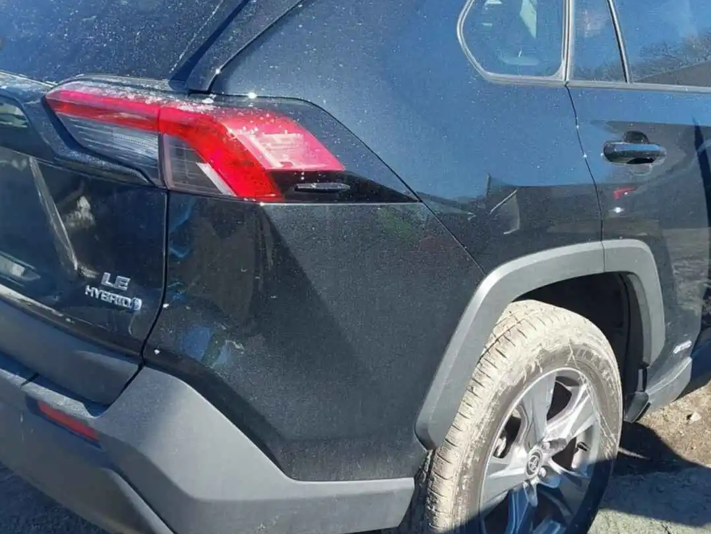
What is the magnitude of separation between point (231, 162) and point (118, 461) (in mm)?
660

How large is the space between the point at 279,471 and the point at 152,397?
1.05ft

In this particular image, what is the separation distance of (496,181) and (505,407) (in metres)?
0.59

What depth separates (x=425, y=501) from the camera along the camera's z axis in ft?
8.22

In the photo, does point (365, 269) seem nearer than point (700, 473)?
Yes

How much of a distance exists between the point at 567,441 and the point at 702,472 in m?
1.08

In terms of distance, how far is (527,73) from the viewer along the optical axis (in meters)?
2.58

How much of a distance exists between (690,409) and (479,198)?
7.79ft

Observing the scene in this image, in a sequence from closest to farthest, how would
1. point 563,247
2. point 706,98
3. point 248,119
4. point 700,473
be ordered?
point 248,119, point 563,247, point 706,98, point 700,473

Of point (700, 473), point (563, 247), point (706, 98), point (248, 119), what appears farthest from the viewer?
point (700, 473)

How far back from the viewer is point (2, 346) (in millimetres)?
2389

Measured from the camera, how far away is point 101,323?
215cm

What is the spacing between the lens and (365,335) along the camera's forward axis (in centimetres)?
217

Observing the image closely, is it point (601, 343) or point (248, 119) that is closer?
point (248, 119)

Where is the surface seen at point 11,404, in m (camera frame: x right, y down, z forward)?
(-0.77, 0.31, 2.29)

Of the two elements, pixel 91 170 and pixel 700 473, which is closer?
pixel 91 170

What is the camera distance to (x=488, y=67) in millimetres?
2462

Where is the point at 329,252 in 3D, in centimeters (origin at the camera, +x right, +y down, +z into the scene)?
(-5, -3, 209)

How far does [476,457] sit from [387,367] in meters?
0.45

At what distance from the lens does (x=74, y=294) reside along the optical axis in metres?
2.20

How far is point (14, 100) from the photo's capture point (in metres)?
2.24

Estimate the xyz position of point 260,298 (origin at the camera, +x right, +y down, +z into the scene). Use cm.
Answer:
(-19, 6, 204)

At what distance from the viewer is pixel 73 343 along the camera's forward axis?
2.21m
